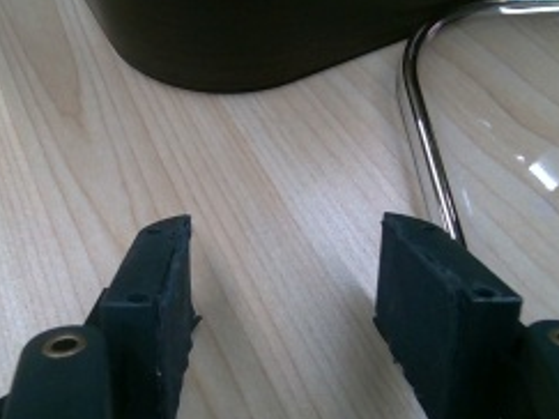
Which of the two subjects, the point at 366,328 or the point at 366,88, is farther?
the point at 366,88

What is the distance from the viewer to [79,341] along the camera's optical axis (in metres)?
0.06

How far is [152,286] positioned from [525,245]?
9.1cm

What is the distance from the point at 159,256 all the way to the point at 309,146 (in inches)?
2.66

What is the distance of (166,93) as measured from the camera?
0.469 ft

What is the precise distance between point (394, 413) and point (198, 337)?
0.138ft

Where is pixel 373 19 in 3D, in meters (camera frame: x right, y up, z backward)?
(0.026, 0.053, -0.144)

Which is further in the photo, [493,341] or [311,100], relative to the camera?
[311,100]

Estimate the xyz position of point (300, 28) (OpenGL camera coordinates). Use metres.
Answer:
(0.005, 0.047, -0.132)

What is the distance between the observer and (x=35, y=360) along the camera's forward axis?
0.190 ft

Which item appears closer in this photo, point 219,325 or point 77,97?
point 219,325

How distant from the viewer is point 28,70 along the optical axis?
0.15 m

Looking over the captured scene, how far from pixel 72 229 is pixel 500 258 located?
0.10 metres

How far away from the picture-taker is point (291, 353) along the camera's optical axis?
4.09 inches

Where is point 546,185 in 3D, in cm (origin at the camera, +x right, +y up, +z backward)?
(6.7, 0.6, -13.0)

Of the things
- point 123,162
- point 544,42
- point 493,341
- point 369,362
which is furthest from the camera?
point 544,42

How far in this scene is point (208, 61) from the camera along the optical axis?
0.13m

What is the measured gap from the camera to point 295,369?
0.10 m

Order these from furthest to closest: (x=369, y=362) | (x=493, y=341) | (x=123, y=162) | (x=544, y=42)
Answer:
(x=544, y=42), (x=123, y=162), (x=369, y=362), (x=493, y=341)

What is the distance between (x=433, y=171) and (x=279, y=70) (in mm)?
50

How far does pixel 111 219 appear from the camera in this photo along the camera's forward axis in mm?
119

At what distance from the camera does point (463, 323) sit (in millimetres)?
66
